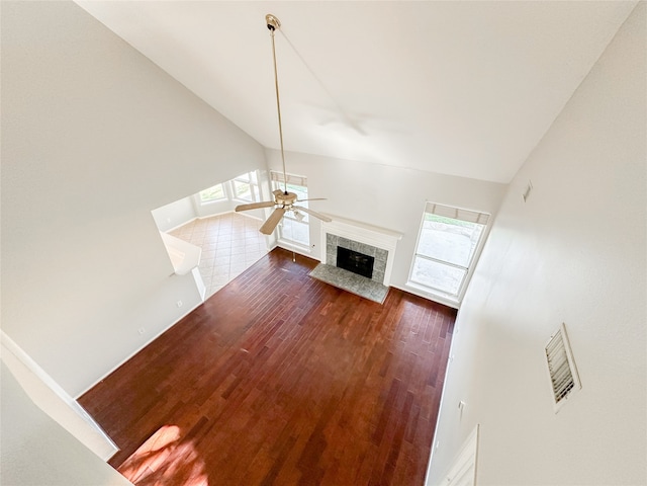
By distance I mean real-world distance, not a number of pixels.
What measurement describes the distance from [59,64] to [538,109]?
15.4ft

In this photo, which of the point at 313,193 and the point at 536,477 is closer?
the point at 536,477

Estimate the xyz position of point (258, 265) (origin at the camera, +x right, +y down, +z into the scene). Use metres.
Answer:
(-1.70, 0.59, 6.43)

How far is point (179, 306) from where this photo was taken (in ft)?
15.9

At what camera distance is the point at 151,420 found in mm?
3457

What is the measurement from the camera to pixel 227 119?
458 cm

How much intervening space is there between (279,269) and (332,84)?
4575 mm

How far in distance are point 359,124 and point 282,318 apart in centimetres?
376

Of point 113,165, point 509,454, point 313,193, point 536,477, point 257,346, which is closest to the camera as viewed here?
point 536,477

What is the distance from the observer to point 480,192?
3.93 meters

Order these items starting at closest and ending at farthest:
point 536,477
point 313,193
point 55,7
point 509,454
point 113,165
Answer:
point 536,477, point 509,454, point 55,7, point 113,165, point 313,193

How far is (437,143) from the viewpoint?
3129 mm

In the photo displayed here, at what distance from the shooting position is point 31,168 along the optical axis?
105 inches

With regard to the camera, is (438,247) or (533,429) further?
(438,247)

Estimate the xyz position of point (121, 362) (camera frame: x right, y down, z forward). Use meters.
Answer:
(-3.37, 2.00, 4.12)

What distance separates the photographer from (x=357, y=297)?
18.1 feet

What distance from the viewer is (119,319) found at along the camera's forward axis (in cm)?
392

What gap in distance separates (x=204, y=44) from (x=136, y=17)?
703 millimetres

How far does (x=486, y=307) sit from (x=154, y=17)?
4.43 meters

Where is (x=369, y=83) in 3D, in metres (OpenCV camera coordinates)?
(0.44, -1.51, 2.34)

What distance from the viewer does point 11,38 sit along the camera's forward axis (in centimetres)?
233

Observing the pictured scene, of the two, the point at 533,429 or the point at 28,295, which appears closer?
the point at 533,429

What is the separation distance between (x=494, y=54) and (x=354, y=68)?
42.2 inches
